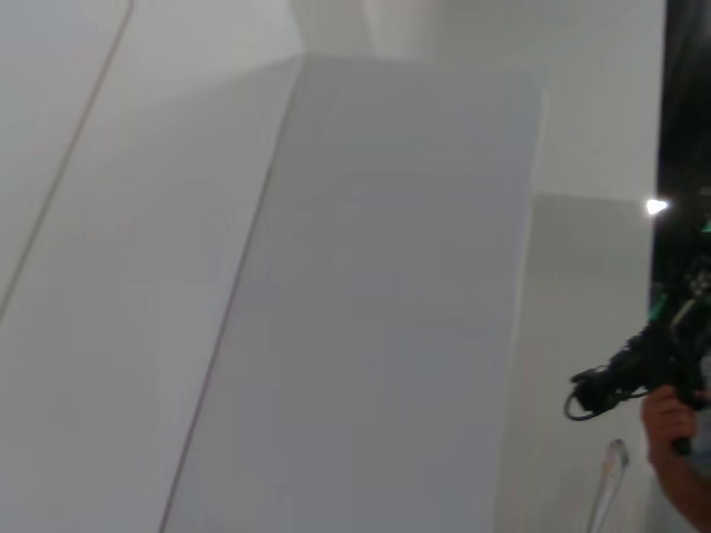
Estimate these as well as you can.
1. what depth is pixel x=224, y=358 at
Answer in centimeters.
86 centimeters.
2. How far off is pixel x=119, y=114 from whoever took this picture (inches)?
25 inches.
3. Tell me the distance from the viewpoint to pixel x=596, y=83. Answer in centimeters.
216 centimeters.
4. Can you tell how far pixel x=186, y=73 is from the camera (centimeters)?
74 centimeters.
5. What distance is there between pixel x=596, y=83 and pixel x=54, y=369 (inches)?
79 inches.
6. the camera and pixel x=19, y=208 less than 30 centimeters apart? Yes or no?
No.
